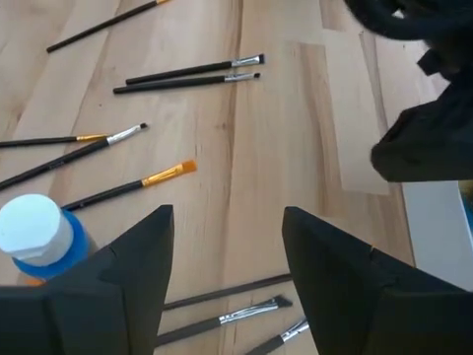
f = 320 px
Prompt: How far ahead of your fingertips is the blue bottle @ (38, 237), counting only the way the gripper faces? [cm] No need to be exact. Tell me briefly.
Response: About 2 cm.

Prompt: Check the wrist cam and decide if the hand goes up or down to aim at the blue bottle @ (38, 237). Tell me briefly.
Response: Down.

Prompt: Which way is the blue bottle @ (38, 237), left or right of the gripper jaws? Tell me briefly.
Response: From what I can see, left.

